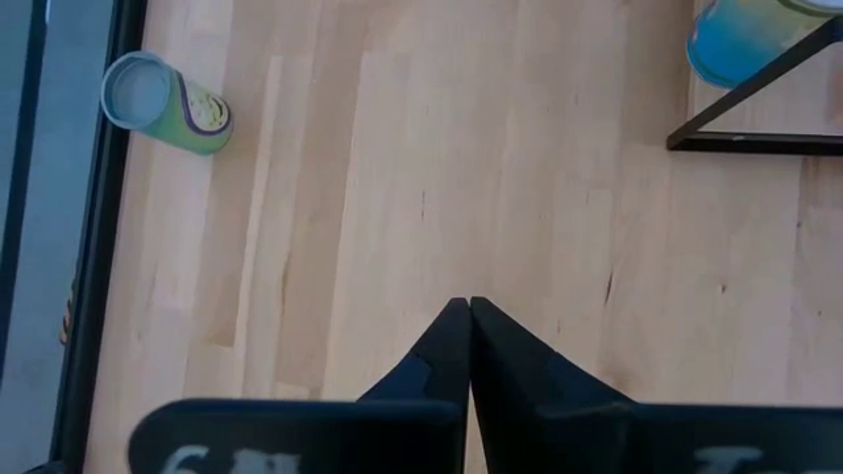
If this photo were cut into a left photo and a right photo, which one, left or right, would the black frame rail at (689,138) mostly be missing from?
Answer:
Left.
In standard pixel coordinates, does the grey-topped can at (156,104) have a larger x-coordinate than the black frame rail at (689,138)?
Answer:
No.
